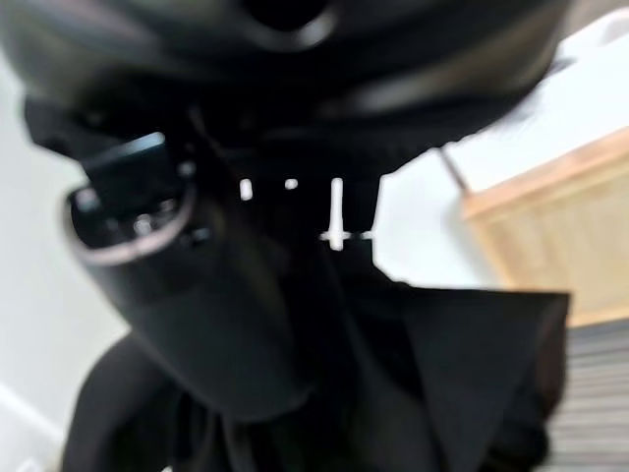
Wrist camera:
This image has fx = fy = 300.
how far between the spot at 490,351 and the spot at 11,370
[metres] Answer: 1.254 metres.
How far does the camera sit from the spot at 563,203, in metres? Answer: 0.525 metres.
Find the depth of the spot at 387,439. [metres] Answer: 0.071 metres.
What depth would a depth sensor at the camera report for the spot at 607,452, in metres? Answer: 0.495 metres.
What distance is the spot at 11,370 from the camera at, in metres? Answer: 0.850 metres.
